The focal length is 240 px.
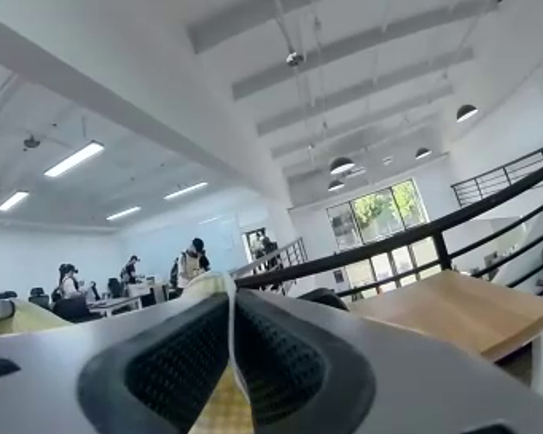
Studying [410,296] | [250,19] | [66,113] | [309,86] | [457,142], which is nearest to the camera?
[410,296]

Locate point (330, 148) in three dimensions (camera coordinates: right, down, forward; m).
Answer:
(1.800, -2.004, 6.991)

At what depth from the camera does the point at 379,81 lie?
4624 mm

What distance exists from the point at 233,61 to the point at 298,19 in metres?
1.112

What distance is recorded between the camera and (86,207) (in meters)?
5.873

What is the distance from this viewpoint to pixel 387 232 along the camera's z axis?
7.194m

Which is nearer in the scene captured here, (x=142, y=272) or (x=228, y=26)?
(x=228, y=26)

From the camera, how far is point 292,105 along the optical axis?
4.813 m

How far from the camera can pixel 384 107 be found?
18.833 ft

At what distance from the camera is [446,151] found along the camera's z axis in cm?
680.5

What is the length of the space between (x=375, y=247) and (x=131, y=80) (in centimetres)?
188.6

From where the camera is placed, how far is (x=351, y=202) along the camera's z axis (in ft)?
24.666

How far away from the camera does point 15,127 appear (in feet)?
7.317

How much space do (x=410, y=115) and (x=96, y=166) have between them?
847.0 centimetres

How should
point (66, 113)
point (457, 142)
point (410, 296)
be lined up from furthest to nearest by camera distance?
point (457, 142)
point (66, 113)
point (410, 296)

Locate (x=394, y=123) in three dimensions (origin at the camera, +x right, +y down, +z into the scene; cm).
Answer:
(368.2, -262.0, 646.2)

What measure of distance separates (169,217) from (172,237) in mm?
645

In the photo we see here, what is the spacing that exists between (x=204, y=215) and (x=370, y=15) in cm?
586.3

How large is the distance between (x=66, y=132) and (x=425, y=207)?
928.1 centimetres

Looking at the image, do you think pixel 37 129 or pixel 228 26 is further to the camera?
pixel 37 129

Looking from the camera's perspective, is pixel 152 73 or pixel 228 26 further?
pixel 228 26

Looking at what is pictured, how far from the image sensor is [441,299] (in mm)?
964

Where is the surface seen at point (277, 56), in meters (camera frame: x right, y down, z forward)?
(0.162, -2.455, 3.204)
